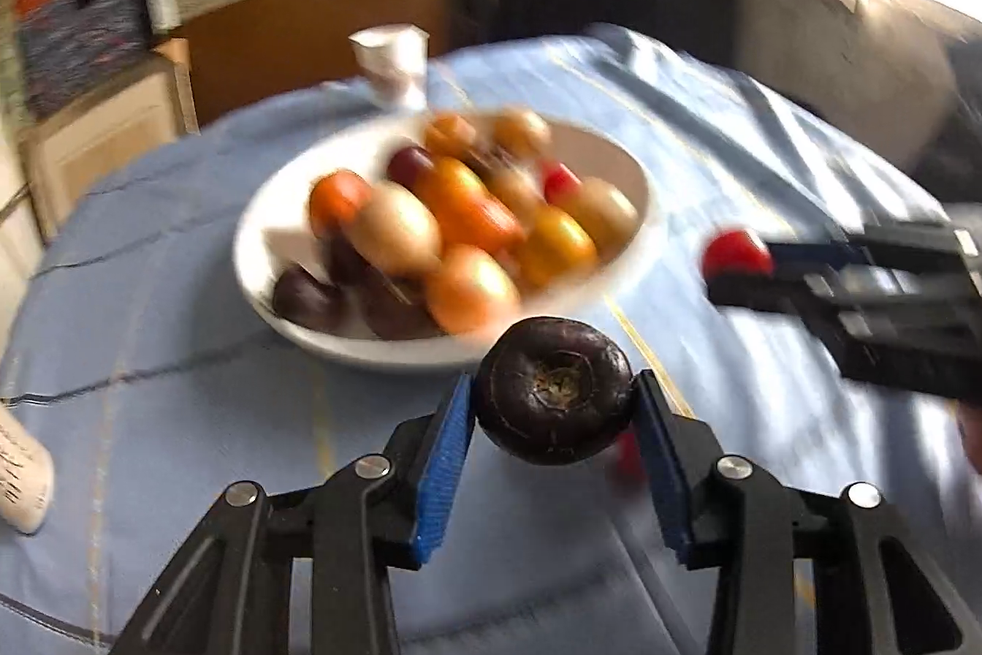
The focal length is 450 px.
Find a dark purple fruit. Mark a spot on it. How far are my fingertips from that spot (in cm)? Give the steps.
Where the fingertips would meet: at (551, 389), depth ≈ 13.1 cm
Dark purple fruit: at (552, 389), depth ≈ 11.7 cm
Ahead = object depth - fingertip depth = 11.7 - 13.1 = -1.4 cm
Right of the fingertips ≈ 0.0 cm
Down from the fingertips ≈ -0.4 cm
Straight-line distance = √(ahead² + right² + down²) = √((-1.4)² + 0.0² + (-0.4)²) = 1.5 cm
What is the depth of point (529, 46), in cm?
59.3
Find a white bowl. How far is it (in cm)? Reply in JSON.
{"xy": [272, 237], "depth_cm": 24.2}
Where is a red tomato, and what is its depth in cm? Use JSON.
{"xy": [734, 250], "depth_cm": 17.1}
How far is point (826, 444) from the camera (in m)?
0.171
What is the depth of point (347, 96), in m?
0.482
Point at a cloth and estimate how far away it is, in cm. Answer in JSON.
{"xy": [552, 616], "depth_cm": 12.3}
